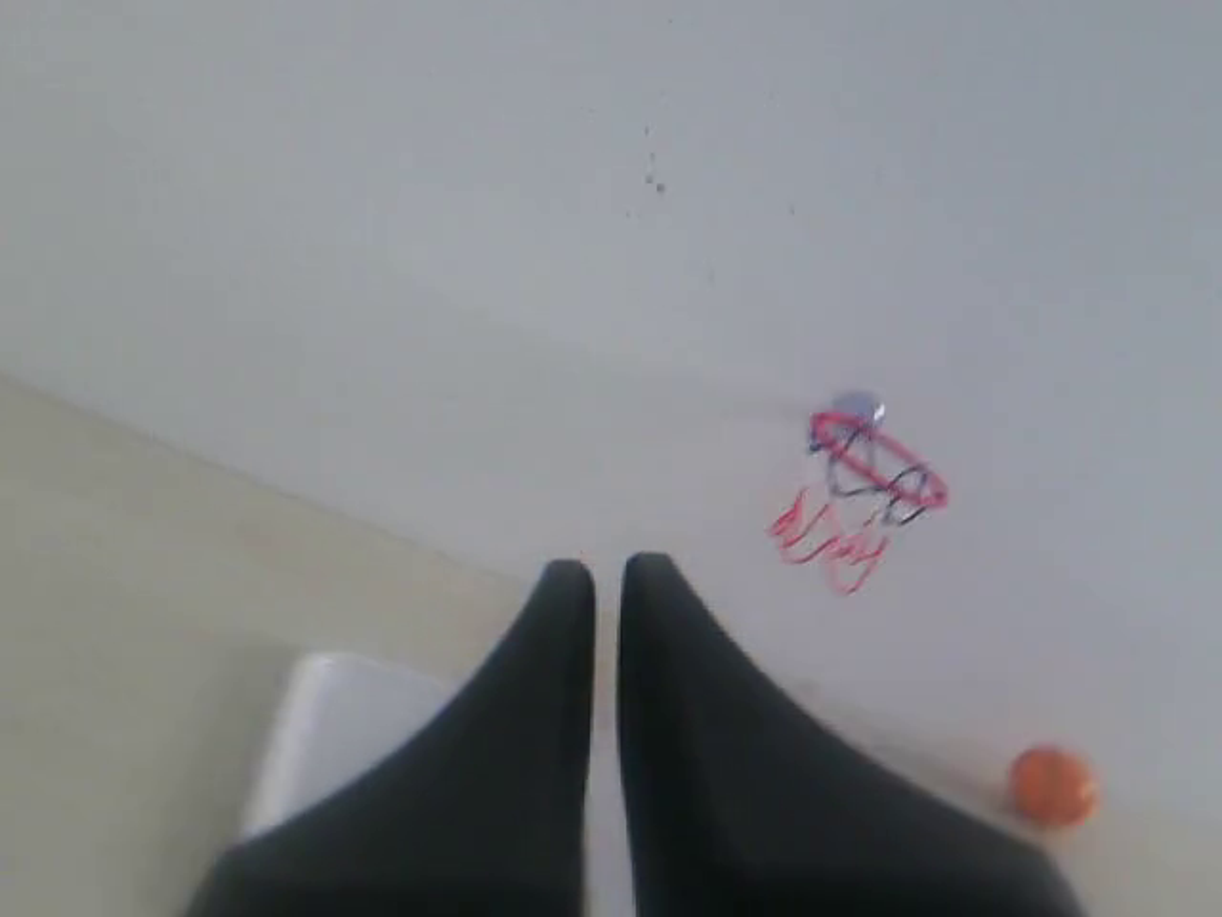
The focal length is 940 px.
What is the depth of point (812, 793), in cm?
6.5
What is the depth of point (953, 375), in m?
0.68
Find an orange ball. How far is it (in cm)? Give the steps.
Position in the image: (1054, 791)
Opposite edges: (1011, 786), (1095, 786)
Size in the image = 1095 − 1011 = 84 px
Physical size ≈ 7.0 cm
Depth = focal length × physical size ÷ size in the image = 940 × 7.0 ÷ 84 = 78.3 cm
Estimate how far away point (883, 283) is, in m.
0.66
